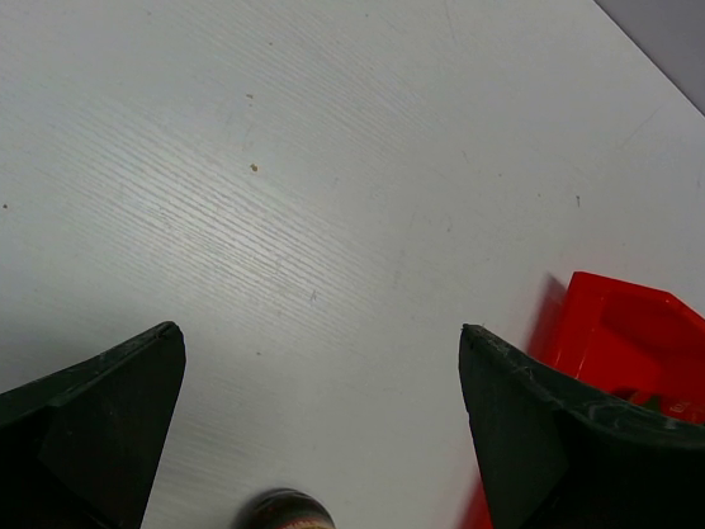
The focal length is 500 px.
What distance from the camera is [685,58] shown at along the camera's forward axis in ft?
1.555

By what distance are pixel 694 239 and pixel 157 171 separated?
0.511 metres

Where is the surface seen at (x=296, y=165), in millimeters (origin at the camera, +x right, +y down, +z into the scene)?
(-37, -65, 328)

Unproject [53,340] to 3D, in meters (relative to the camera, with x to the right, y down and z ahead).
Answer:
(-0.164, 0.042, 0.265)

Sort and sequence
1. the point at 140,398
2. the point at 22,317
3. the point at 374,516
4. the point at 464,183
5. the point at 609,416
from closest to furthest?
the point at 609,416 → the point at 140,398 → the point at 22,317 → the point at 374,516 → the point at 464,183

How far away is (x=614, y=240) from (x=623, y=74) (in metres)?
0.154

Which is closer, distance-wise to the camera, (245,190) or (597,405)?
(597,405)

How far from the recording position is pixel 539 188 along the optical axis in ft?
1.377

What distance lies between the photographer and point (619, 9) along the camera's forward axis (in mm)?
456

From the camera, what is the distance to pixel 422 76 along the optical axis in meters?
0.372

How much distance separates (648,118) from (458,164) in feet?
0.758

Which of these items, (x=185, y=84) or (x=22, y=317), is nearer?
(x=22, y=317)

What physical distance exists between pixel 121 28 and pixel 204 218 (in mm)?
118

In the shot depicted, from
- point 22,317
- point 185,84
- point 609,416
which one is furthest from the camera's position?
point 185,84

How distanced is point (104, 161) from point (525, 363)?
25.9 cm

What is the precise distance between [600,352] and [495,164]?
197 millimetres

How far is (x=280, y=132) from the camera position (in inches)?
12.75

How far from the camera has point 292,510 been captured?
0.293m

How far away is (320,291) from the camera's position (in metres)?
0.333

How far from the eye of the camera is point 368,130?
13.85 inches

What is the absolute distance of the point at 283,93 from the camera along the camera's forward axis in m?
0.325

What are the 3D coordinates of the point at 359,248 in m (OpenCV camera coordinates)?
(0.005, -0.011, 0.347)

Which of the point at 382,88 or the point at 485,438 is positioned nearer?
the point at 485,438
